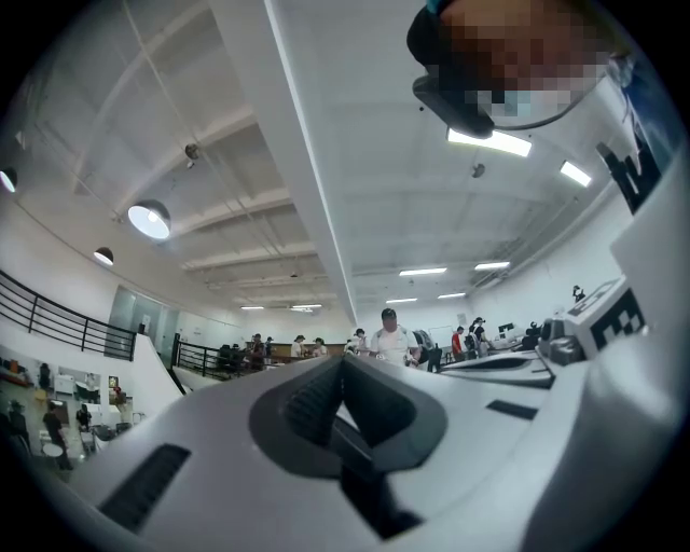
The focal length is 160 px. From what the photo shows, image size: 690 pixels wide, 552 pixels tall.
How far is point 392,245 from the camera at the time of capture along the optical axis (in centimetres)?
407.3

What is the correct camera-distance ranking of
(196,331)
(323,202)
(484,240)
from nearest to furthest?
1. (323,202)
2. (484,240)
3. (196,331)

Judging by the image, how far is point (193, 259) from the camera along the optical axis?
13.943ft

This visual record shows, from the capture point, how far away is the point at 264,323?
6102 millimetres

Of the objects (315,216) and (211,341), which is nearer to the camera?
(315,216)

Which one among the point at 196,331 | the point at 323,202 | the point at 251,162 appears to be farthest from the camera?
the point at 196,331

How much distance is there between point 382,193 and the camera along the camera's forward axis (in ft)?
9.229

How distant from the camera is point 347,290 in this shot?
282.4 centimetres

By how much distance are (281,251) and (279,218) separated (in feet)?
3.415

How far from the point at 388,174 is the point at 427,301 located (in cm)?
520.1

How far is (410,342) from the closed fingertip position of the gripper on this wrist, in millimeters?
2001

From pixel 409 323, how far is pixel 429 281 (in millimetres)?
1806

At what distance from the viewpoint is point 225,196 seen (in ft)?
8.402

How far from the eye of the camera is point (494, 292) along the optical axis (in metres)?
5.074

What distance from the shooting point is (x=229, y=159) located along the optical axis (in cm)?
191.5

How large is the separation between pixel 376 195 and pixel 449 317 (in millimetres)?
5478

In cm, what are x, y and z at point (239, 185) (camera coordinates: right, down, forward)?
(-187.3, -162.1, 242.2)

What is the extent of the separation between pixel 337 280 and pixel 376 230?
199.4cm

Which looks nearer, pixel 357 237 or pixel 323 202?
pixel 323 202

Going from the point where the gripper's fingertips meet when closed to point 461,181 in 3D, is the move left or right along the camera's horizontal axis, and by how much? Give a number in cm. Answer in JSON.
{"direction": "right", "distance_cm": 224.5}

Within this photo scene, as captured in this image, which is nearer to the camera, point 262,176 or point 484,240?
point 262,176

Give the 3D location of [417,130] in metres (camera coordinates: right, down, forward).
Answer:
(1.053, -2.063, 1.736)

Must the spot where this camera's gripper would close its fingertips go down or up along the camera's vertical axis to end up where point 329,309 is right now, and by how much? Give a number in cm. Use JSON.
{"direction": "down", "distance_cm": 127.7}

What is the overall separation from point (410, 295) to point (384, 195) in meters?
4.355

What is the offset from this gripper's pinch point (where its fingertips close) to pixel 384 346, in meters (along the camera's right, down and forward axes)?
(0.475, 0.794, 1.701)

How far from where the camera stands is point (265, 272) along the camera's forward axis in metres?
5.042

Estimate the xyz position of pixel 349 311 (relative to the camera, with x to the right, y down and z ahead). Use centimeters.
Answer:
(16.1, 93.9, 421.8)
